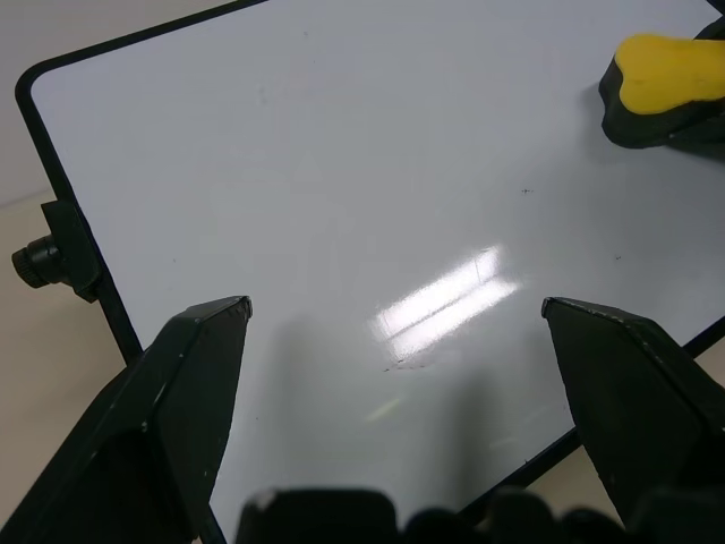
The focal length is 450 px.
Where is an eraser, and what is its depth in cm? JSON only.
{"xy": [663, 68], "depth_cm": 15.5}
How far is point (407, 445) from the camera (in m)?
0.12
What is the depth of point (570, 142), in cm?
16.6
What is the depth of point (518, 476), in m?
0.12
